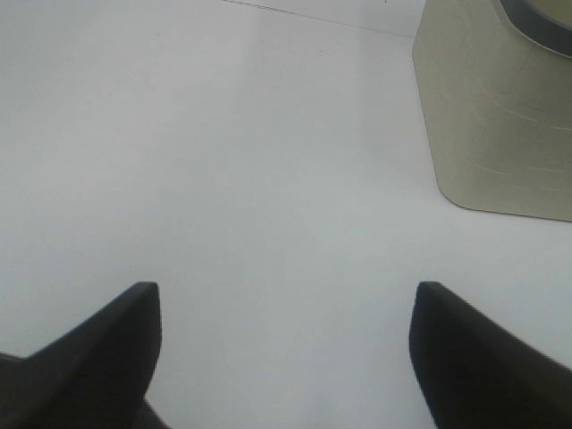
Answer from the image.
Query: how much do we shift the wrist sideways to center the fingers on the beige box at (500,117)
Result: right 0.160 metres
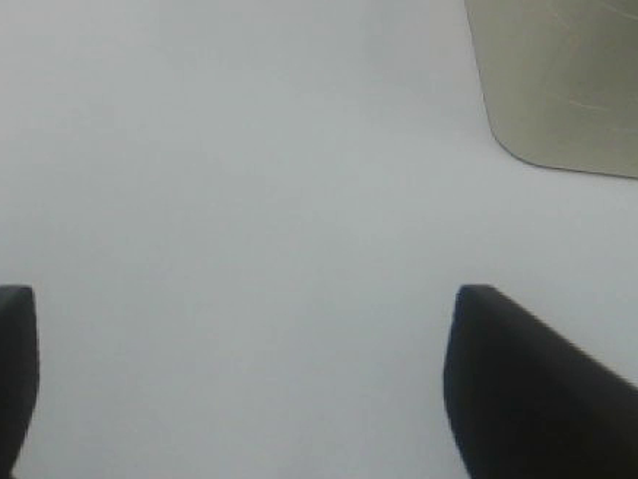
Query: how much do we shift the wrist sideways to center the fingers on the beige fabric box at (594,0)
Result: right 0.158 metres
